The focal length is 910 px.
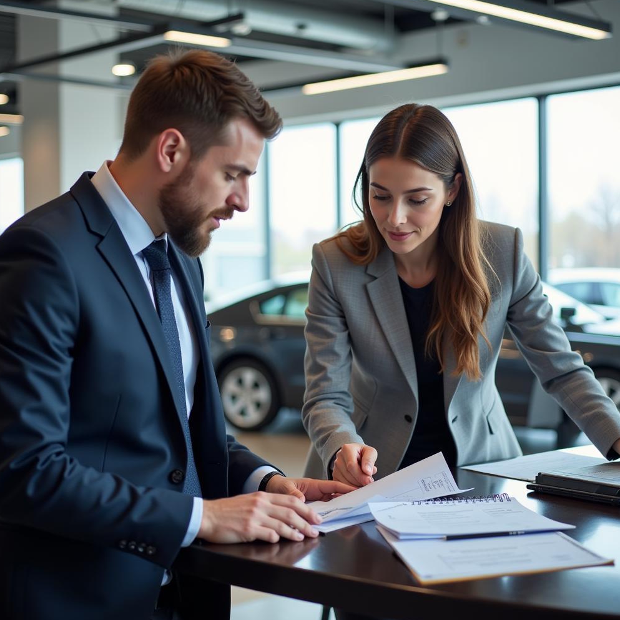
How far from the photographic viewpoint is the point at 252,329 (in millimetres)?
7185

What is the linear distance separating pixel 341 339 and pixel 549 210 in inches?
303

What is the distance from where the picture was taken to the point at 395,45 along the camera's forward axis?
10519 mm

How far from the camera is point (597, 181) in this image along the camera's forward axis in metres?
9.09

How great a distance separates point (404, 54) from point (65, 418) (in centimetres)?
968

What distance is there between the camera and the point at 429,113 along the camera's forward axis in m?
2.26

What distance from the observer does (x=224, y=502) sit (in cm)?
150

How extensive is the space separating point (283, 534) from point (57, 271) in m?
0.56

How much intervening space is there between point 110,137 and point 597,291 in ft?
17.4

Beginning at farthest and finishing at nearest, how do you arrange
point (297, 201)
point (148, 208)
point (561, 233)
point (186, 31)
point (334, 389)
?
point (297, 201) → point (561, 233) → point (186, 31) → point (334, 389) → point (148, 208)

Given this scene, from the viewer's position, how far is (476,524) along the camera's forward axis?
153 cm

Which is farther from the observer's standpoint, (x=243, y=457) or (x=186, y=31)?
(x=186, y=31)

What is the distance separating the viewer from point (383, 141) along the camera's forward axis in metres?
2.20

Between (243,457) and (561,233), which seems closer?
(243,457)

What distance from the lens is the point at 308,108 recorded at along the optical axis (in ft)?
37.6

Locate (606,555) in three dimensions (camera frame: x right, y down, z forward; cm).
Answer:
(47, 39, 143)

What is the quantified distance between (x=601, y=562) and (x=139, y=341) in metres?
0.81

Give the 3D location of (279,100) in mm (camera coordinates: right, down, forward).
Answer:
(-399, -2735, 11883)

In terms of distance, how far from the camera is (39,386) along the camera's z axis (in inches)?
53.8

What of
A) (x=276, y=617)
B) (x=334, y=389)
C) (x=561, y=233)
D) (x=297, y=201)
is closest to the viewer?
(x=334, y=389)

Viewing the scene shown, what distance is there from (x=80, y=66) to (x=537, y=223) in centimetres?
512

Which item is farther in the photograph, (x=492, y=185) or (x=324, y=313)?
(x=492, y=185)

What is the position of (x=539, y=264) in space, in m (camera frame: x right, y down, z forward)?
(2.46, -0.49, 9.76)
